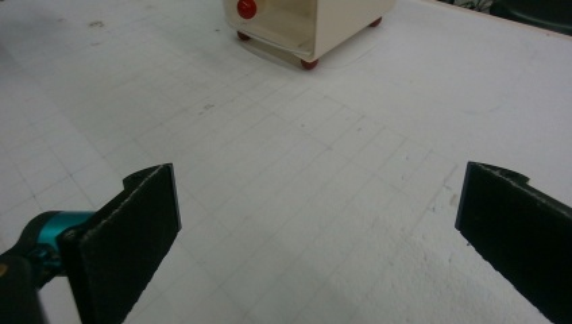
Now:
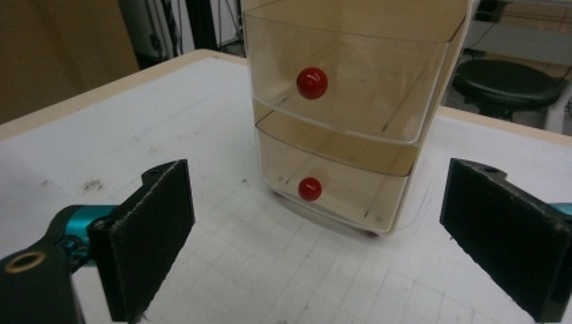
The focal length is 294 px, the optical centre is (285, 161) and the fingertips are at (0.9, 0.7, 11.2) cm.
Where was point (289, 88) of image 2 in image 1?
out of view
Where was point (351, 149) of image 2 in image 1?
out of view
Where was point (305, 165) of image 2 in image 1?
out of view
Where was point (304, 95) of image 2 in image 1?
out of view
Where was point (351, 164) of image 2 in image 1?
out of view
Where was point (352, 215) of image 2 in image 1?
[286, 44]
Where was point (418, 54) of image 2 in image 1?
out of view
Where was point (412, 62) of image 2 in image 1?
out of view
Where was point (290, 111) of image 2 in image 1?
out of view
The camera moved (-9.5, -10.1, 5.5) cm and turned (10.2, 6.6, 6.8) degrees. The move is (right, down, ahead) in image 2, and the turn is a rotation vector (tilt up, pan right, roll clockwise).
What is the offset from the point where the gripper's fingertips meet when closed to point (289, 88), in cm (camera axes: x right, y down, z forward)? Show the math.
Same point in image 1: out of view, so can't triangulate
Depth by eye ≈ 19.3 cm
Right of the camera = (x − centre x) × depth ÷ focal length = (289 − 285) × 19.3 ÷ 294 = 0.3 cm
Down from the camera = (y − centre y) × depth ÷ focal length = (88 − 161) × 19.3 ÷ 294 = -4.8 cm
Offset = (right, down, depth) − fingertips = (0.3, -4.8, 19.3) − (0.9, 0.7, 11.2) = (-0.6, -5.5, 8.1) cm
If I closed now, would that point be between the fingertips? no
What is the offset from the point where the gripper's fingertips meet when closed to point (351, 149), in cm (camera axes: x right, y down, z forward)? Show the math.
Same point in image 1: out of view, so can't triangulate
Depth by eye ≈ 19.2 cm
Right of the camera = (x − centre x) × depth ÷ focal length = (351 − 285) × 19.2 ÷ 294 = 4.3 cm
Down from the camera = (y − centre y) × depth ÷ focal length = (149 − 161) × 19.2 ÷ 294 = -0.8 cm
Offset = (right, down, depth) − fingertips = (4.3, -0.8, 19.2) − (0.9, 0.7, 11.2) = (3.4, -1.5, 8.0) cm
If I closed now, would that point be between the fingertips? no
